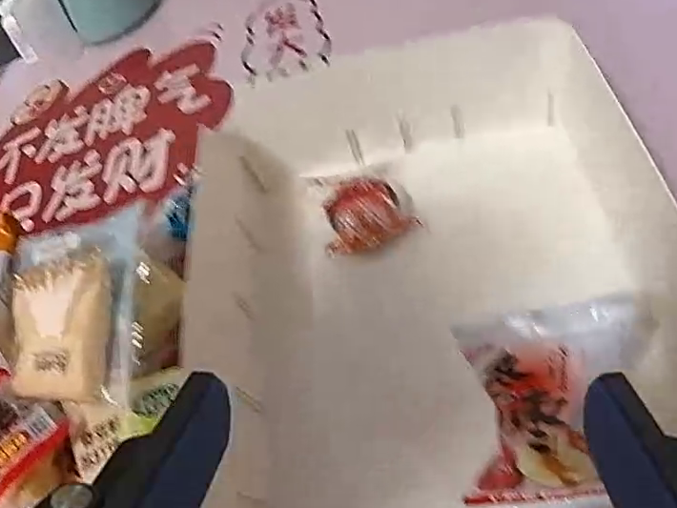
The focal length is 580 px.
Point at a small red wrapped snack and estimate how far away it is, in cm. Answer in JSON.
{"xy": [366, 214], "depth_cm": 36.4}
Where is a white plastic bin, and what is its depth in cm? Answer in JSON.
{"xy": [252, 294], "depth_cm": 34.5}
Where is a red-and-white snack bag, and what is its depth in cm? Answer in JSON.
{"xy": [533, 408], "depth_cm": 23.7}
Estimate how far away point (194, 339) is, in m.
0.265
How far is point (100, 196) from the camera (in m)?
0.468
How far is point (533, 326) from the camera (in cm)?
27.0
